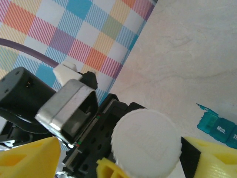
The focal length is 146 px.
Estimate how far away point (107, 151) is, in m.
0.143
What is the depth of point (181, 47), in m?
0.444
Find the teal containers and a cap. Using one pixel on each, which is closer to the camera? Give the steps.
Teal containers: pixel (216, 128), depth ≈ 26.1 cm
Cap: pixel (146, 142), depth ≈ 8.1 cm
Comparison: 8.1 < 26.1
Closer: cap
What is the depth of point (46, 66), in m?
0.658
